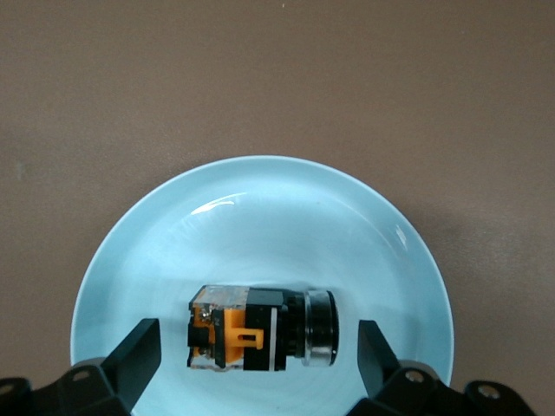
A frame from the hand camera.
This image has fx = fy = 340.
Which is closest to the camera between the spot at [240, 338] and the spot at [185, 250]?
The spot at [240, 338].
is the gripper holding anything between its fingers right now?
No, the fingers are open and not touching anything between them.
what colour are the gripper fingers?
Black
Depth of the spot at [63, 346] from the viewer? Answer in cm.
Approximately 17.8 centimetres.
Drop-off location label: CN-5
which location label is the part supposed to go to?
It should go to CN-5.
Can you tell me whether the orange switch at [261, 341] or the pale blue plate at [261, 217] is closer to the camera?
The orange switch.
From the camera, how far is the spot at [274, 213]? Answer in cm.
Approximately 17.3 centimetres.
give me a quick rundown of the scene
A round, light blue plate sits on a plain brown surface. A black and orange switch-like component with a metallic ring lies on its side on the plate. Two black gripper fingers reach in from the bottom corners, one on either side of it.
